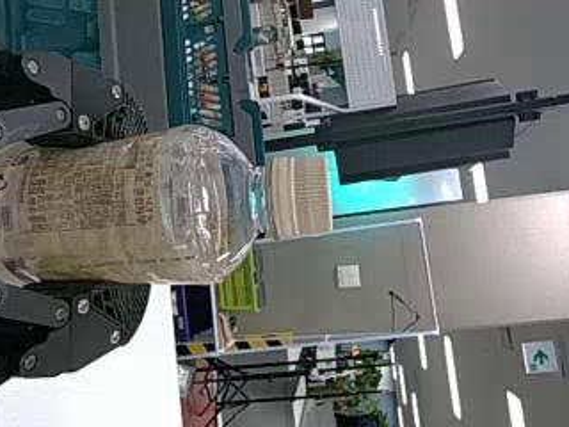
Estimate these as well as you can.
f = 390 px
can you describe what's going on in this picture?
a black gripper is holding a clear plastic bottle with a beige cap and a label covered in small print. the view is turned sideways, and behind it there's an indoor workspace with a monitor, a whiteboard-like panel, teal storage and some plants. a green exit-style sign and strip lights are also visible.
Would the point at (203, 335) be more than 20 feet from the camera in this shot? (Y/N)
N
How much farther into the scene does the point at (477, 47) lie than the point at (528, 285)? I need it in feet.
Something like 5 feet.
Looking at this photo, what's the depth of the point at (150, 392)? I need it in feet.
Approximately 2 feet.
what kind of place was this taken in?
it looks like an indoor lab or workshop-style office.
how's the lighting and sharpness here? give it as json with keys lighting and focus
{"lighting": "bright indoor strip lights", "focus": "somewhat soft, small label text is hard to read"}
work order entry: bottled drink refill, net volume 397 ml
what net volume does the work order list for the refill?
the work order lists a net volume of 397 ml.
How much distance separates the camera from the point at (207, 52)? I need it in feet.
I'd estimate 2 feet.
